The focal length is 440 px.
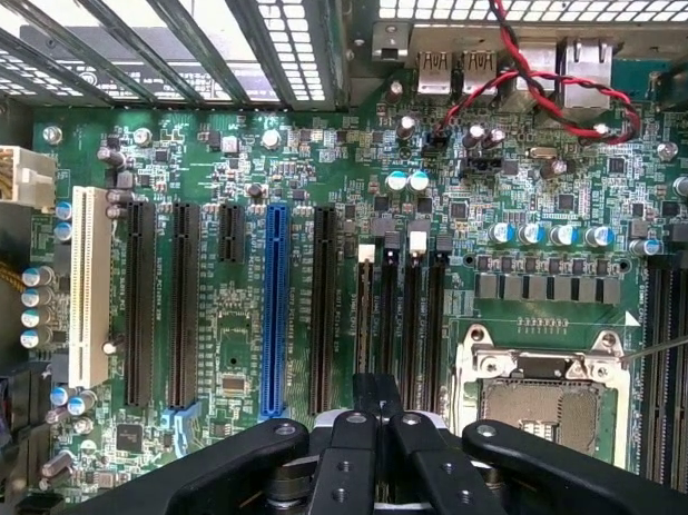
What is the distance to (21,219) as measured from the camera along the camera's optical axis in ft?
0.644

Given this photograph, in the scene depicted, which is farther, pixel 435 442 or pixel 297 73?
pixel 297 73

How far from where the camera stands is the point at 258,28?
0.123 m

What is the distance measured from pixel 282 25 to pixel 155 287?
0.128m

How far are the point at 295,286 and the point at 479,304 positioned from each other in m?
0.081

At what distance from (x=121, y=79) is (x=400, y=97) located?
11.1cm

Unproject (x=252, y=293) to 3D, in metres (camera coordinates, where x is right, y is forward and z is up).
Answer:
(-0.041, 0.196, -0.016)

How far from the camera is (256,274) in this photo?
0.196 m

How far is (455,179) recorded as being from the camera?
0.632 ft

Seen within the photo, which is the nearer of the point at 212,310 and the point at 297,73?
the point at 297,73

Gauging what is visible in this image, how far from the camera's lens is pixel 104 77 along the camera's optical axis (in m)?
0.168

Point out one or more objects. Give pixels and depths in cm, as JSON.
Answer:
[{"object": "processor socket", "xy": [541, 397], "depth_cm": 18.9}]

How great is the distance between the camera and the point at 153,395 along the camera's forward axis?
0.648 feet

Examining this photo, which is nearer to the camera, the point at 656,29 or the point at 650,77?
the point at 656,29

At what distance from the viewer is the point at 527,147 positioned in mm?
192

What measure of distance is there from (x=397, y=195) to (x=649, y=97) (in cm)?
11.5

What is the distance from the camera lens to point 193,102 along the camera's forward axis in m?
0.190

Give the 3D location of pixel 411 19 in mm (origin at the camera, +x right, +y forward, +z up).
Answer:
(24, 157, 85)
